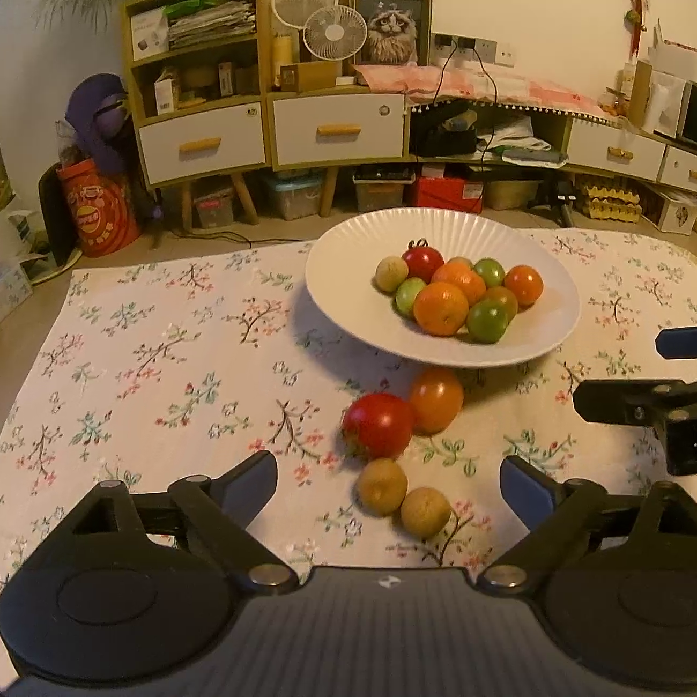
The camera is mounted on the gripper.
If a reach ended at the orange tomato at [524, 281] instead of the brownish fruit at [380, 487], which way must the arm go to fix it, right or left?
Left

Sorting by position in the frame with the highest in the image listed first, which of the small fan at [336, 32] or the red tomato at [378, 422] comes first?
The small fan

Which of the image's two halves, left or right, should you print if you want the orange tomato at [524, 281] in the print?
Right

